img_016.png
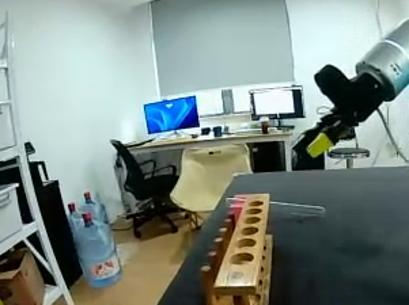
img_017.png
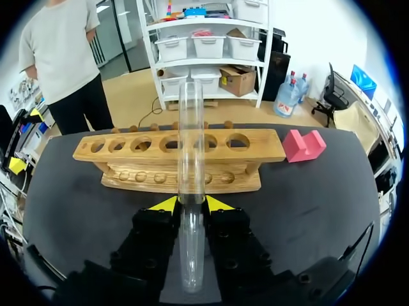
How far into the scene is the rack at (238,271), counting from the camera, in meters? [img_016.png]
Depth: 0.23m.
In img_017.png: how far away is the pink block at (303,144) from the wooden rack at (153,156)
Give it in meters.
Best guess: 0.22m.
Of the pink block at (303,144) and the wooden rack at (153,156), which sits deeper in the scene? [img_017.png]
That's the pink block.
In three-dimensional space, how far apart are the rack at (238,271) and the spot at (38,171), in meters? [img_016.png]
Around 1.89m.
